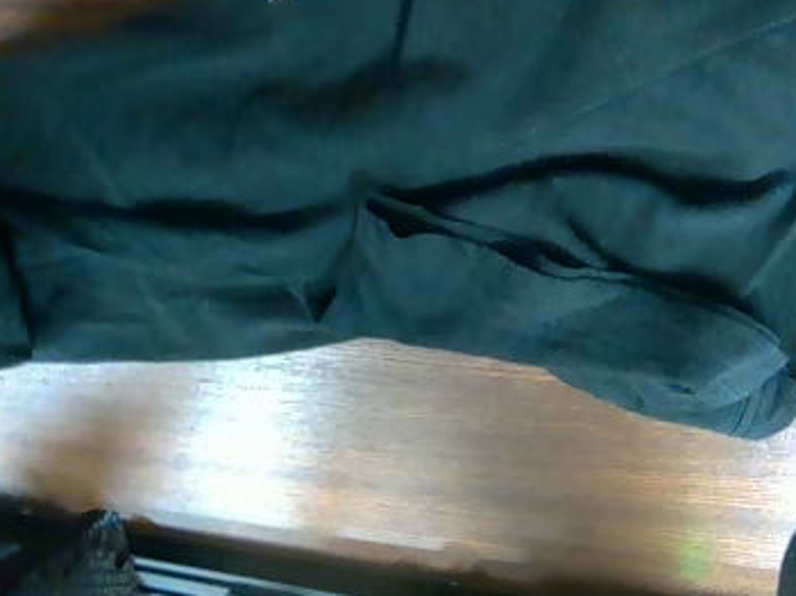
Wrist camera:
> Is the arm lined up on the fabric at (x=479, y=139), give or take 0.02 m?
Yes
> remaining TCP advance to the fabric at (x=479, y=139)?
About 205 mm
